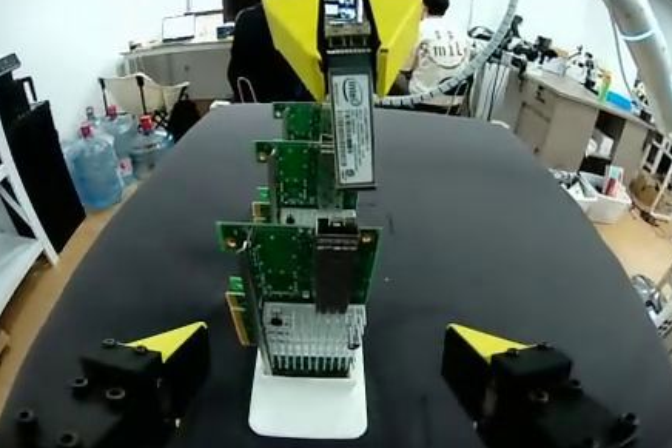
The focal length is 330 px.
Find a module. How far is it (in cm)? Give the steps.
Location: (298, 294)
Edges: (221, 240), (378, 240)
Apparent span = 378 - 221 = 157 px
Actual span ~ 6.5 cm
Distance from the camera = focal length * actual span / apparent span = 330 * 6.5 / 157 = 13.7 cm
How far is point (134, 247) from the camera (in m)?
0.316
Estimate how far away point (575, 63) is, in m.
2.030
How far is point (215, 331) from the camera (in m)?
0.244
